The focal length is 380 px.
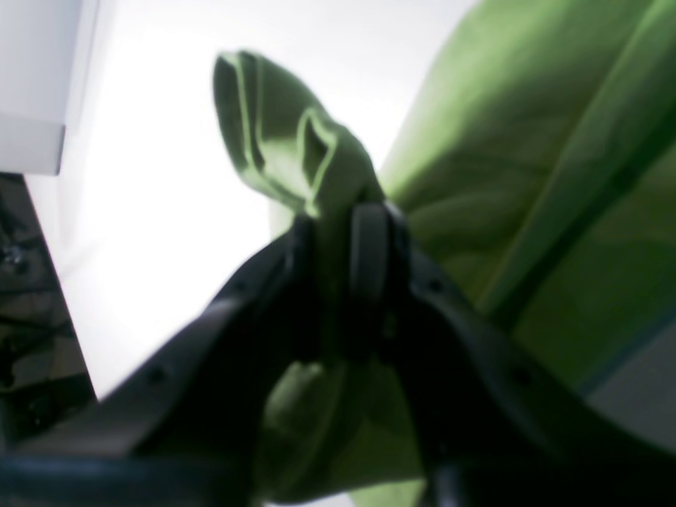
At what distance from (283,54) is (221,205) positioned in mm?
129

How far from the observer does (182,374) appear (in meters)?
0.063

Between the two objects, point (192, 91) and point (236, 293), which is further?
point (192, 91)

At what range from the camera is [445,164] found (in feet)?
0.532

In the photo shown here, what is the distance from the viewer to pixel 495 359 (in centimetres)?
6.7

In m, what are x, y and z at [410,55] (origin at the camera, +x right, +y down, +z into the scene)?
(0.037, -0.101, 0.195)

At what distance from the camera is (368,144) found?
0.215 metres

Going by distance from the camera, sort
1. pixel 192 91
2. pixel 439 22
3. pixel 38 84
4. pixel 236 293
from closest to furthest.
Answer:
pixel 236 293, pixel 439 22, pixel 192 91, pixel 38 84

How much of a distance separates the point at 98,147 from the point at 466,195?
53.3cm

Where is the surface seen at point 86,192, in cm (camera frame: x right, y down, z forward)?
(-36.3, -8.8, 55.6)

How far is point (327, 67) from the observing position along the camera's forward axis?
23.6 centimetres

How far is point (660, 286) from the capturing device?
0.418ft

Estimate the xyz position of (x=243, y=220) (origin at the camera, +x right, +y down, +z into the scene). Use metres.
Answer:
(-0.075, -0.026, 0.304)

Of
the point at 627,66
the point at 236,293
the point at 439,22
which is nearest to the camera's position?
the point at 236,293

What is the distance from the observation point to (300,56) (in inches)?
9.92

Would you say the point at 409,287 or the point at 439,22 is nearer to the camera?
the point at 409,287

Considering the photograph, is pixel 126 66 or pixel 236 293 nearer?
pixel 236 293

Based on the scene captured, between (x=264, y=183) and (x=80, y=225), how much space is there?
582 mm

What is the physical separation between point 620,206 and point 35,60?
64.2 cm

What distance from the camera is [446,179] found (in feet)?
0.525

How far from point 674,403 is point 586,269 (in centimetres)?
5.3

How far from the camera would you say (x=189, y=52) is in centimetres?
35.1

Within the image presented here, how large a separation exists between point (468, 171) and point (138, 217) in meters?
0.400
